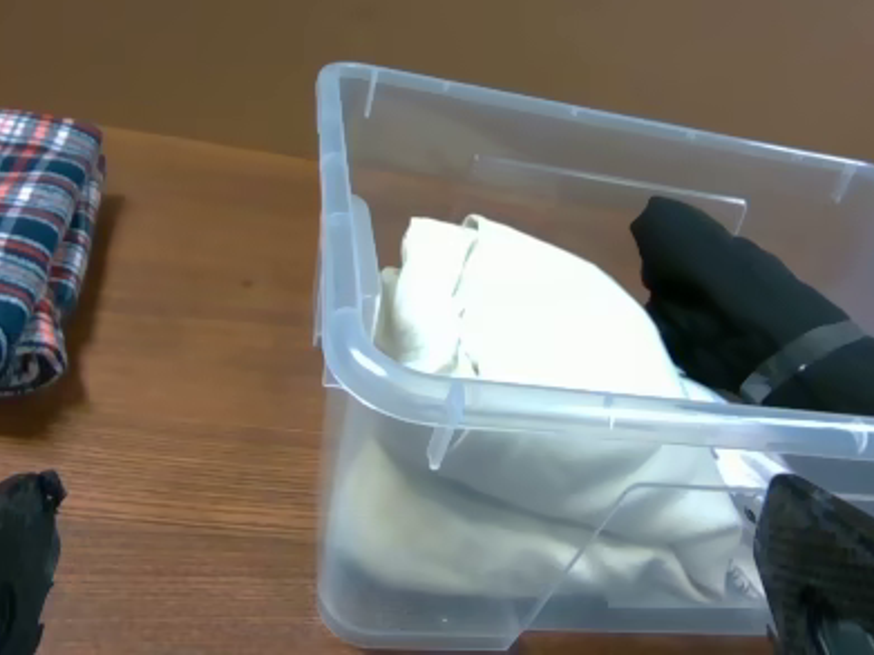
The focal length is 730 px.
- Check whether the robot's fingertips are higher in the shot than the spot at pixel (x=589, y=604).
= yes
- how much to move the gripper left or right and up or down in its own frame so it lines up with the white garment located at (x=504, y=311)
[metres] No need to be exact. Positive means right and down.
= [0.04, 0.08]
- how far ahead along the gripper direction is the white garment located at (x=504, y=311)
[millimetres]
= 191
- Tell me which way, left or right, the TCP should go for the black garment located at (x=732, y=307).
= right
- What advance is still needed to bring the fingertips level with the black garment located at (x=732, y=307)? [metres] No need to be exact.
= 0.25
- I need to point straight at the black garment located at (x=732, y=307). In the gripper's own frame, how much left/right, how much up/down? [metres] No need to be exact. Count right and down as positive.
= [0.16, 0.11]
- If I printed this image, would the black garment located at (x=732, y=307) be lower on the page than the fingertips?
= no
